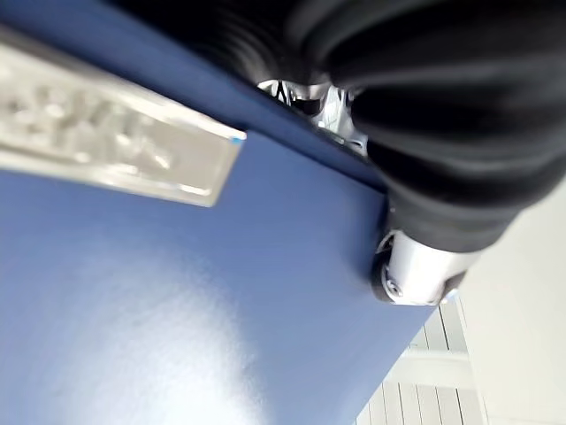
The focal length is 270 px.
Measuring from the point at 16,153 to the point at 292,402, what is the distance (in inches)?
5.14

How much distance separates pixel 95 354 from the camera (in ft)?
0.23

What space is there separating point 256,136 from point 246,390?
9.1 cm

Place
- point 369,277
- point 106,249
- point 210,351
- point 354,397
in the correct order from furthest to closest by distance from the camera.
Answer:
point 354,397 > point 369,277 > point 210,351 > point 106,249

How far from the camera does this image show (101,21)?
4.7cm

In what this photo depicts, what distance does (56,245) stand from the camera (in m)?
0.06

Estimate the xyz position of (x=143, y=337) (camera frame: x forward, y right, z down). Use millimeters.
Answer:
(72, -40, 31)

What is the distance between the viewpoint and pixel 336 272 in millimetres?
100

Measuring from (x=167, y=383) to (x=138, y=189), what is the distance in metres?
0.06

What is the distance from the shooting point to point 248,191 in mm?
72

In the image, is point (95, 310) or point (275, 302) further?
point (275, 302)

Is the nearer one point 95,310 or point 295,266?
point 95,310

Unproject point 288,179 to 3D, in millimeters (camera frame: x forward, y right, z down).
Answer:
(79, -1, -12)

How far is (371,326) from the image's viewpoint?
0.13 metres

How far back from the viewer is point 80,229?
0.06 metres

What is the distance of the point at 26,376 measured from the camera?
67mm

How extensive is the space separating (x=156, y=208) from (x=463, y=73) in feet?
0.23

